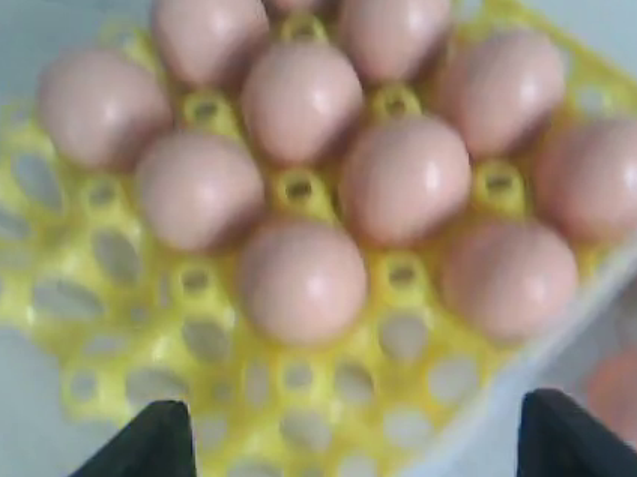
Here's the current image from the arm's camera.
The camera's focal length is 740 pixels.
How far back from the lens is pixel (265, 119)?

24.5 cm

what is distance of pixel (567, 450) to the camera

9.4 cm

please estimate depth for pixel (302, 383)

23.4 cm

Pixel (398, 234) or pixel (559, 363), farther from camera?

pixel (559, 363)

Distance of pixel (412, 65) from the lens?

25.9 cm

